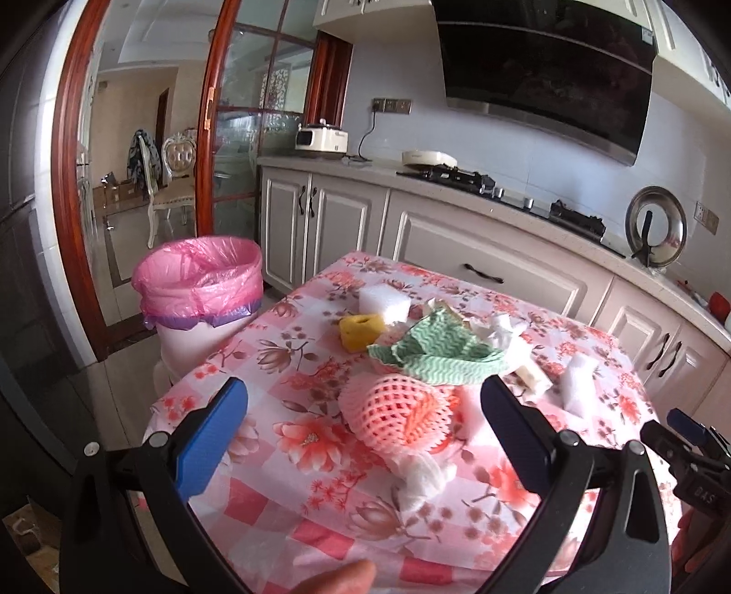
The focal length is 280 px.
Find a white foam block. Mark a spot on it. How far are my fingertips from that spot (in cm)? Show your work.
Where the fingertips would meet: at (364, 374), depth: about 13.1 cm
White foam block: at (382, 299), depth: about 43.6 cm
Forward = object depth - fingertip depth = 43.6 - 13.1 = 30.5 cm
Right of the fingertips: about 2.7 cm
Down from the fingertips: about -3.6 cm
Distance = sqrt(forward^2 + right^2 + down^2) = sqrt(30.5^2 + 2.7^2 + (-3.6)^2) = 30.8 cm
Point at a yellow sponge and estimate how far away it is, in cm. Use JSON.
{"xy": [359, 331], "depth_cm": 39.7}
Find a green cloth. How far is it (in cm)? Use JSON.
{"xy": [447, 343], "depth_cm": 30.3}
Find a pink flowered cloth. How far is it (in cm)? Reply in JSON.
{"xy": [298, 500], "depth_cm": 20.7}
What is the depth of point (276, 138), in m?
1.39
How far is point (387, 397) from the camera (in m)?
0.24
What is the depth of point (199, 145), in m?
1.02
